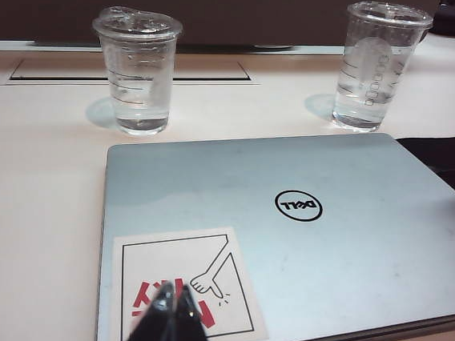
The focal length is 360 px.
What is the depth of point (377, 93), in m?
0.448
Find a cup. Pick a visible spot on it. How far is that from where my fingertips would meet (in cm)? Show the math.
Where the fingertips would meet: at (176, 297), depth ≈ 9.5 cm
Cup: at (138, 39), depth ≈ 36.5 cm
Ahead = object depth − fingertip depth = 36.5 − 9.5 = 27.0 cm
Right of the fingertips ≈ -6.4 cm
Down from the fingertips ≈ -15.1 cm
Total distance = √(ahead² + right² + down²) = √(27.0² + (-6.4)² + (-15.1)²) = 31.6 cm
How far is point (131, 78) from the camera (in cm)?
39.3
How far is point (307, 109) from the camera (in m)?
0.527
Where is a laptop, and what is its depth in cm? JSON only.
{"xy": [346, 226], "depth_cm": 29.6}
